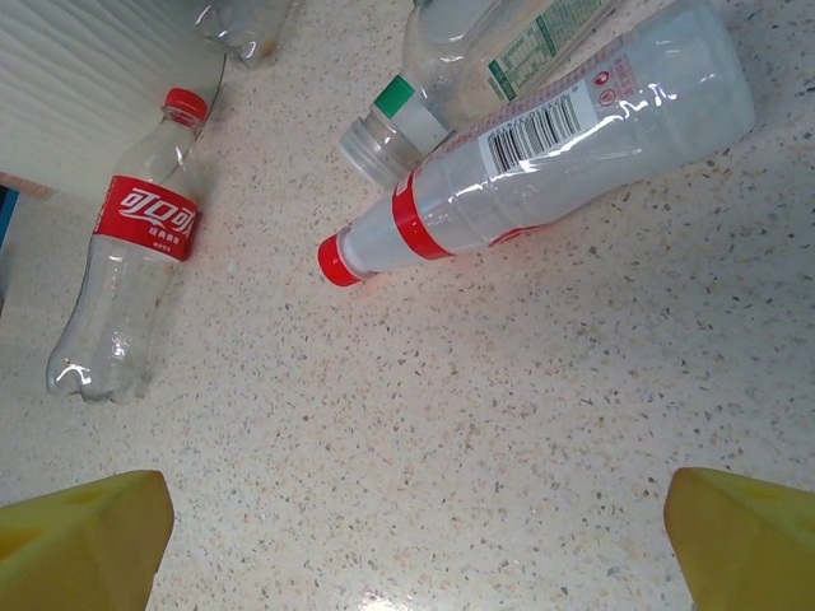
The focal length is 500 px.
Which way does the red-label bottle seen at column 127, row 274 slide in the picture if it's pulled toward the red-capped bottle seen at column 548, row 159, left or right?
right
If the red-capped bottle seen at column 548, row 159 were put where the red-label bottle seen at column 127, row 274 is and the red-label bottle seen at column 127, row 274 where the red-capped bottle seen at column 548, row 159 is, would the red-label bottle seen at column 127, row 274 be moving toward the camera?
yes
If the red-capped bottle seen at column 548, row 159 and the red-label bottle seen at column 127, row 274 traded places in a tray, with the red-label bottle seen at column 127, row 274 moving to where the red-capped bottle seen at column 548, row 159 is, which way in the image would the red-label bottle seen at column 127, row 274 move, left or right?
right
Which would a tape measure from the camera show a bigger reading for, the red-label bottle seen at column 127, row 274 or the red-capped bottle seen at column 548, row 159?
the red-label bottle
